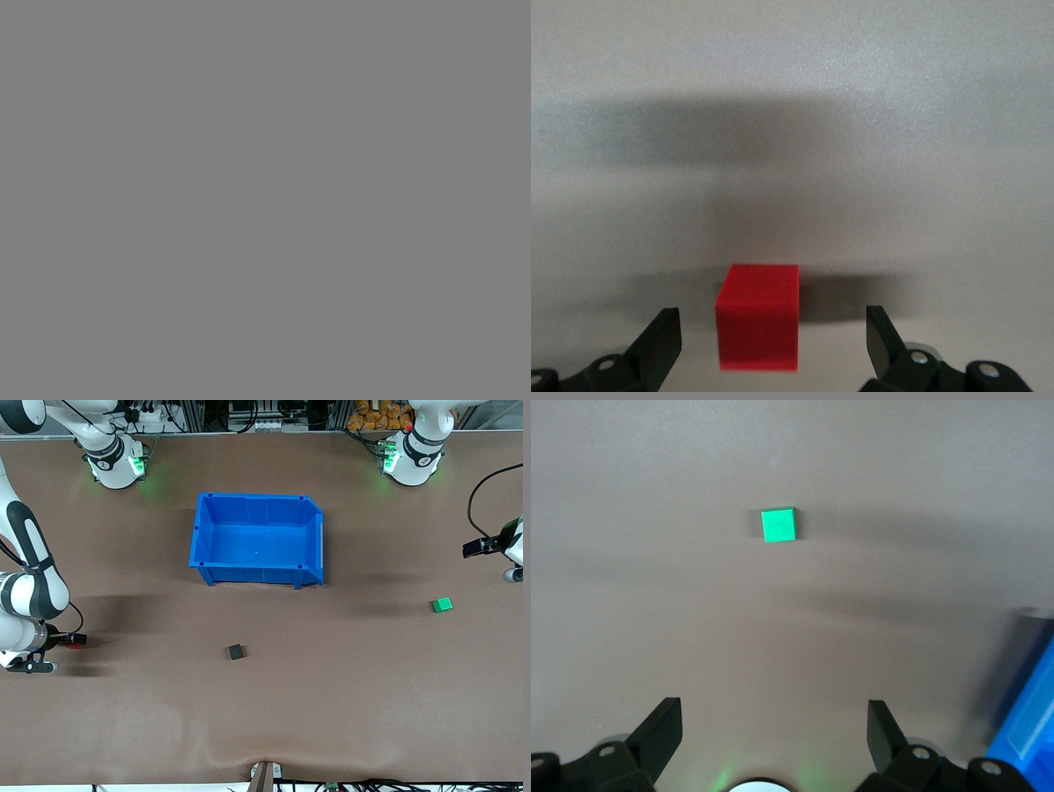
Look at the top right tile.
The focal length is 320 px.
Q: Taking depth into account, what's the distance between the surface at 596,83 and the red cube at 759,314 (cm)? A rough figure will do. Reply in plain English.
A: approx 12 cm
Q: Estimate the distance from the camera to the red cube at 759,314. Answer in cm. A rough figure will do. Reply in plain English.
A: 13 cm, roughly.
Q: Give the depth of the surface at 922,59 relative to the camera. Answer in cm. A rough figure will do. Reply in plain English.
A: Looks like 13 cm.
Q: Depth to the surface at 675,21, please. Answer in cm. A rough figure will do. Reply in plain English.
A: Estimated at 13 cm.
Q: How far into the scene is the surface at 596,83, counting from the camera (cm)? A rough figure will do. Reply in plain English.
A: Somewhere near 14 cm.
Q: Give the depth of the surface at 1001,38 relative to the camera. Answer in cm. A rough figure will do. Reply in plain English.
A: 13 cm, roughly.
